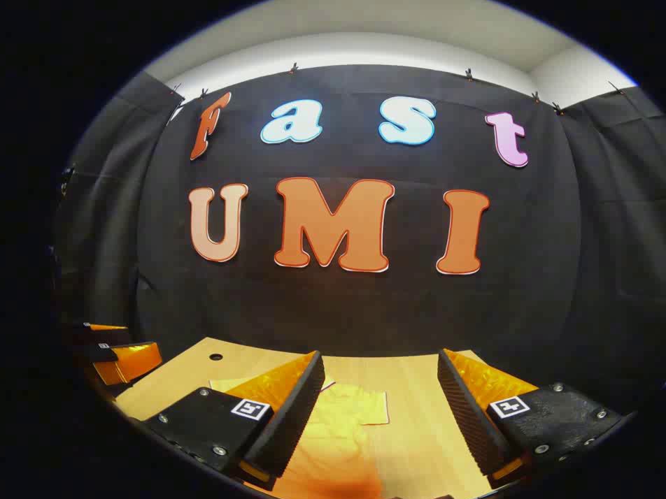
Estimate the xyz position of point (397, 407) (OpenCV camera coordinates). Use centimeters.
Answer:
(12.0, 39.7, 36.1)

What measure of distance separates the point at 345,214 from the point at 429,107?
0.509 metres

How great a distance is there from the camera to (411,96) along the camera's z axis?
55.8 cm

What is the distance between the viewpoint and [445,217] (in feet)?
1.892

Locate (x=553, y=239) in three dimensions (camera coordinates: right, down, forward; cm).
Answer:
(74.1, -4.9, 48.4)

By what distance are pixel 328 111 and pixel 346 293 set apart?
0.668m

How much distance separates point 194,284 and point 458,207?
3.135 feet

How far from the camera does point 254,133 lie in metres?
0.652

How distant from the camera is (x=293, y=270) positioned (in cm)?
66.6

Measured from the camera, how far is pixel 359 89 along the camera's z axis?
585 mm

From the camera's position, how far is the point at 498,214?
0.540 meters

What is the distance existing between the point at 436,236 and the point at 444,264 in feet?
0.314

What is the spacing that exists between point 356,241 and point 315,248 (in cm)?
12.0

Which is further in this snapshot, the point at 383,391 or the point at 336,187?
the point at 336,187

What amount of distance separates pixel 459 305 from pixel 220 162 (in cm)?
98.0

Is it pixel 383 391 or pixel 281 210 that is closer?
pixel 383 391

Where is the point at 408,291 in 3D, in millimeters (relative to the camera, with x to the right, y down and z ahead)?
(218, 140, 619)

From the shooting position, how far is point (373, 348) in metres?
0.656

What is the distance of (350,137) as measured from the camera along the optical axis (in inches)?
23.83

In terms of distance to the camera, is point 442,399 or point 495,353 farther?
point 495,353

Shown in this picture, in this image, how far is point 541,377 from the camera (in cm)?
40.9
